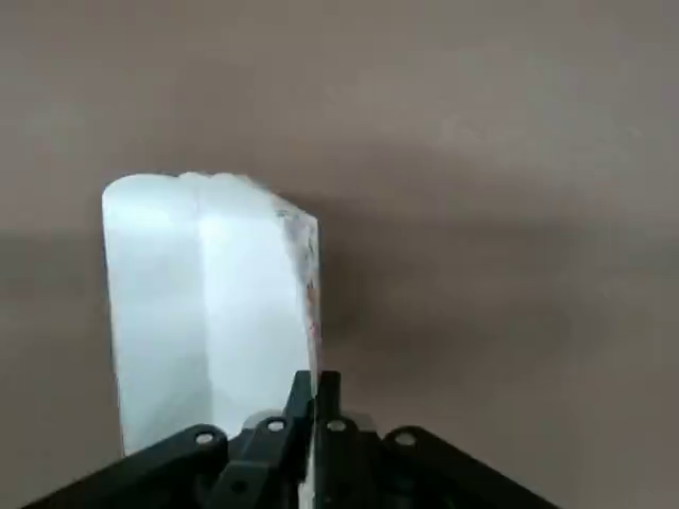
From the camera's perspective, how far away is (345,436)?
0.105 metres

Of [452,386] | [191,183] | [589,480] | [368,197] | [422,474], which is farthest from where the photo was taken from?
[589,480]

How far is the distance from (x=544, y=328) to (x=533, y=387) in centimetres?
3.6

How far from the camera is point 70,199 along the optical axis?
0.595 ft

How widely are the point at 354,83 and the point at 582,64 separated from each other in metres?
0.123

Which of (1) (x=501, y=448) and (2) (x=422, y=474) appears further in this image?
(1) (x=501, y=448)

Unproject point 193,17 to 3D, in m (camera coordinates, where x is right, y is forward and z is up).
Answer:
(-0.065, 0.179, 0.107)

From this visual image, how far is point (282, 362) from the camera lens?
0.175 metres

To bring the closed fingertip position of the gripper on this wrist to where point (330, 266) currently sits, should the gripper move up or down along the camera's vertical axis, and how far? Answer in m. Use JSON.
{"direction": "up", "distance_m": 0.048}

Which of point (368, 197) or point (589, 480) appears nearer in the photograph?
point (368, 197)

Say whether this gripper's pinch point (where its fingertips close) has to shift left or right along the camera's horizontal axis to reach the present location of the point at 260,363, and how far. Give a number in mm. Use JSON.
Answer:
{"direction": "left", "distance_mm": 26}

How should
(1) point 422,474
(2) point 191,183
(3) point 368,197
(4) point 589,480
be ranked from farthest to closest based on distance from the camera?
(4) point 589,480 → (3) point 368,197 → (2) point 191,183 → (1) point 422,474

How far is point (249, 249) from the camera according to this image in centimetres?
17.0

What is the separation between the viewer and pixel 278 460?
3.77 inches

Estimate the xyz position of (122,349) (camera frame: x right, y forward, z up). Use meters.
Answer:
(-0.093, 0.173, -0.038)

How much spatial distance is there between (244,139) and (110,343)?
0.360 feet

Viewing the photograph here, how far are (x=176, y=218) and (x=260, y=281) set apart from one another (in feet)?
0.140

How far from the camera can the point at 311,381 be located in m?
0.142

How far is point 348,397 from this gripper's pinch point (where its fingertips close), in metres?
0.066

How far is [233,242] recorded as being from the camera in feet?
0.558

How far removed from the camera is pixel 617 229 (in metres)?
0.231

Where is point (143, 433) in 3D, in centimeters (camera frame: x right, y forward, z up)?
(-8.6, 17.8, -7.5)

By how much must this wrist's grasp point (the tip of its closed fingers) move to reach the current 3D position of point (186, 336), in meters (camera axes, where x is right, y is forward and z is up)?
(-0.057, 0.018, 0.018)

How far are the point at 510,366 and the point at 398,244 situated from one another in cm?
9.8

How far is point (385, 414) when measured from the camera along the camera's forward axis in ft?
0.730

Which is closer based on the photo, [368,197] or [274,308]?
[274,308]

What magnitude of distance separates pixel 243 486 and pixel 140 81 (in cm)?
17.2
